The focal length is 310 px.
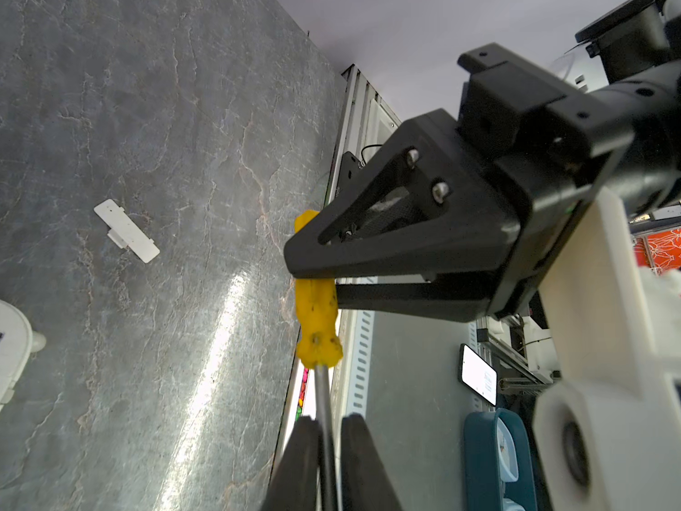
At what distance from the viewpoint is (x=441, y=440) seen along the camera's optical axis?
53.4cm

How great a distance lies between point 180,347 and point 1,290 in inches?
4.94

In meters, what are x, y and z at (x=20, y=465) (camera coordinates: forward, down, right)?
(0.183, 0.125, -0.204)

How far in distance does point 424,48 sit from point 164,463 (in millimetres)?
691

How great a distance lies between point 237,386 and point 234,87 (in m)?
0.331

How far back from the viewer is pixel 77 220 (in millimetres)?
233

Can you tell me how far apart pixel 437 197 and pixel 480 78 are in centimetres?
3.7

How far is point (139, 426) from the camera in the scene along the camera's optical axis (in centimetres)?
23.2

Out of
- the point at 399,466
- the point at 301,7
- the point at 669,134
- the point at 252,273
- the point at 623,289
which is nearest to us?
the point at 623,289

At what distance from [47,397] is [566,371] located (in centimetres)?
29.6

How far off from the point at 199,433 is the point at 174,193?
0.692 feet

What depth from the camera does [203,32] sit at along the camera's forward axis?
1.202ft

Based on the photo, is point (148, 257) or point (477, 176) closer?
point (477, 176)

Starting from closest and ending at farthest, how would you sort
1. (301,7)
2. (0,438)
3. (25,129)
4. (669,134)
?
(669,134) < (0,438) < (25,129) < (301,7)

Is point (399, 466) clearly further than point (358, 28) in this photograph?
No

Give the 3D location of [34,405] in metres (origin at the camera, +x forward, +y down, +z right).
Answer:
(0.193, 0.094, -0.205)

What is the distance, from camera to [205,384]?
27.5 cm

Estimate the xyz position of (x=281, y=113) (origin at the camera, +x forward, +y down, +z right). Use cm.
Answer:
(43.3, -18.9, -8.4)

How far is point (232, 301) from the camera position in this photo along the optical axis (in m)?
0.314

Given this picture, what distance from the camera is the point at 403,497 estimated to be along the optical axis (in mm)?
434

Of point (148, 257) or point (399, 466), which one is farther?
point (399, 466)

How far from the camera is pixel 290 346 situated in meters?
0.353

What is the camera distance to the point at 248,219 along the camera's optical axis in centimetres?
35.1
